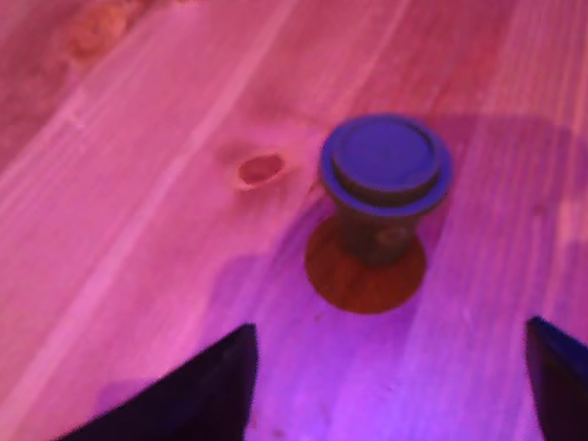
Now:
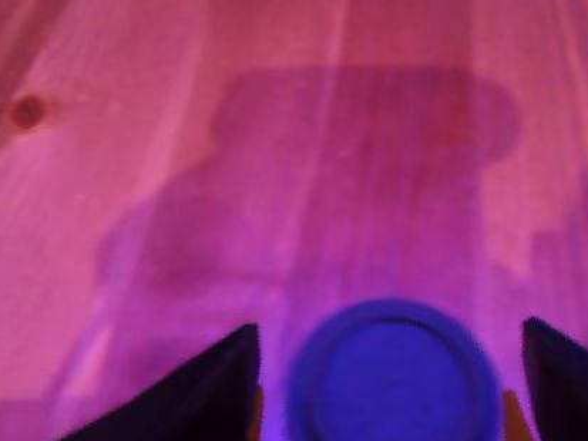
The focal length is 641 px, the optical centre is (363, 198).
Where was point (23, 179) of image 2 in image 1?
[174, 29]
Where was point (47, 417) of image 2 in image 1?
[166, 166]
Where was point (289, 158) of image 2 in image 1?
[357, 55]
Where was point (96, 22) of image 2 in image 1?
out of view
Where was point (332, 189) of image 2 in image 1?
[382, 80]
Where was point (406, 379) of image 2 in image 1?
[396, 152]
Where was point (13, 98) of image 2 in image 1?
out of view
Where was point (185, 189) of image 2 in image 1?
[280, 59]
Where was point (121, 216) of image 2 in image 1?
[234, 65]
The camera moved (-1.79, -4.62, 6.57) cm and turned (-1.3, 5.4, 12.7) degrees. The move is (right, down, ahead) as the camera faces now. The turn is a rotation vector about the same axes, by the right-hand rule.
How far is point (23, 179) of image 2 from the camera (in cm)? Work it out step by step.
Match in image 1: (174, 29)
Lens distortion: small
Without the rotation = (174, 29) rotated by (1.3, -5.4, -12.7) degrees = (69, 62)
Shift in y = 62 - 179 = -117 px
Pixels from centre = 62 - 198 = -136 px
Depth = (focal length * move down - pixels from centre * move ahead) / shift = (641 * (-4.62) - (-136) * 6.57) / (-117) = (-2961.42 - (-893.52)) / (-117) = -2067.9 / (-117) = 17.7 cm
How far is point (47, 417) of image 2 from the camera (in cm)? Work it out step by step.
Match in image 1: (166, 166)
Lens distortion: small
Without the rotation = (166, 166) rotated by (1.3, -5.4, -12.7) degrees = (94, 203)
Shift in y = 203 - 417 = -214 px
Pixels from centre = 203 - 198 = 5 px
Depth = (focal length * move down - pixels from centre * move ahead) / shift = (641 * (-4.62) - 5 * 6.57) / (-214) = (-2961.42 - 32.85) / (-214) = -2994.27 / (-214) = 14.0 cm
